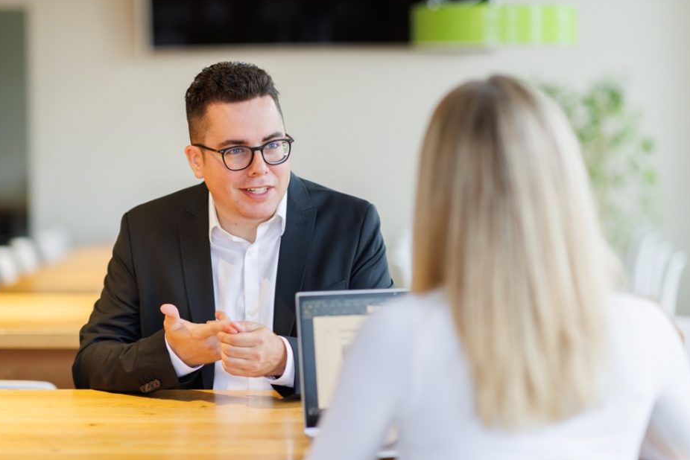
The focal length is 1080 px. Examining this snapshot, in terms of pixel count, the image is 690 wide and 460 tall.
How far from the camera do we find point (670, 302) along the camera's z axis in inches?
234

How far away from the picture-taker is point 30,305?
4524 mm

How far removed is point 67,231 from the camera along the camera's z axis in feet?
26.1

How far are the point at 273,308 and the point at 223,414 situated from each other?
0.47 metres

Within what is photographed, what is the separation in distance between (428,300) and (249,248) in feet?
3.88

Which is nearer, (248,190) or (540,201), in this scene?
(540,201)

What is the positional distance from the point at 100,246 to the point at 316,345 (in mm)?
5883

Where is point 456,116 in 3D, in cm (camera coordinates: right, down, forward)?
(16, -16, 154)

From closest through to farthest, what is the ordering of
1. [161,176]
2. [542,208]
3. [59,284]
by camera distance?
[542,208]
[59,284]
[161,176]

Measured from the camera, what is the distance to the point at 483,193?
1.50 metres

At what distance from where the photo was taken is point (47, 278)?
18.7 feet

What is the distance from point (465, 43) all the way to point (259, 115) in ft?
11.6

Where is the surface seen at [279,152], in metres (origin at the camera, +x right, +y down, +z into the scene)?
(-0.16, -0.19, 2.56)

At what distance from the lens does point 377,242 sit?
2.70m

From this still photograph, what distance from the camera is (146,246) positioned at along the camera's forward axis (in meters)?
2.65

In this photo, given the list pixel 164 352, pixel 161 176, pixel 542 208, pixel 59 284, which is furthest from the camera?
pixel 161 176

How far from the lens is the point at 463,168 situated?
4.96ft

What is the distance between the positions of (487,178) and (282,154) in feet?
3.68

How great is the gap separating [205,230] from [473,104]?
4.11 feet

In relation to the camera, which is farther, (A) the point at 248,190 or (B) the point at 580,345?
(A) the point at 248,190

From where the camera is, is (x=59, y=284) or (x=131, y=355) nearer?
(x=131, y=355)

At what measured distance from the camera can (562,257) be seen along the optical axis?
1499 mm

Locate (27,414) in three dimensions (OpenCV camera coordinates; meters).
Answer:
(-0.66, 0.38, 2.23)
